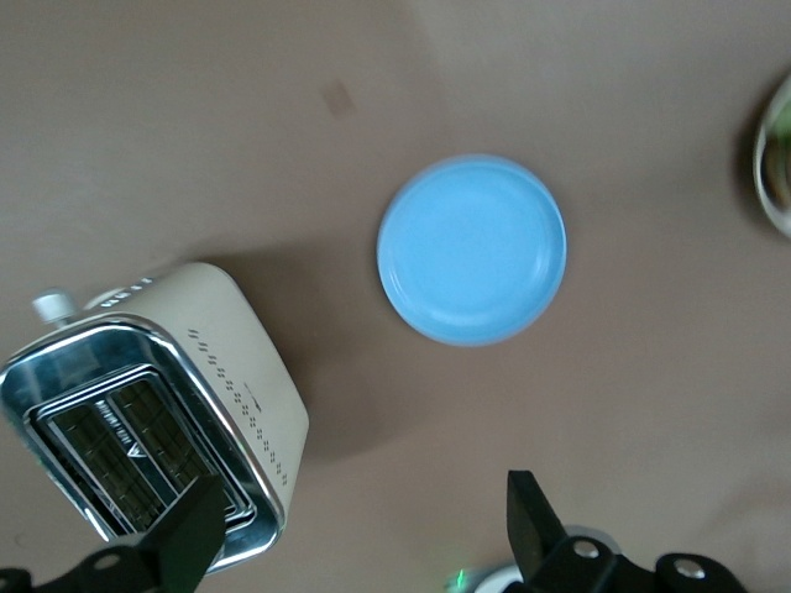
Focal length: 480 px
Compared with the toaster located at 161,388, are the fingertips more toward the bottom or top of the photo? Bottom
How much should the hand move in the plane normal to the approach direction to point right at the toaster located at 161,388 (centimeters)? 17.1cm to the left, 2.1cm down
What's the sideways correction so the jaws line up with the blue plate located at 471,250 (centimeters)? 8.7cm to the right
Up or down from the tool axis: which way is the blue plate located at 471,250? Up
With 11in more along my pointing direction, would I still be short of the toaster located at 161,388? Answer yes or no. No
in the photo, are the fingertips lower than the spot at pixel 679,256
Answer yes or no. Yes
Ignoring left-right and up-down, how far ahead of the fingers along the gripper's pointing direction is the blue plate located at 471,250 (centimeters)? About 36.2cm
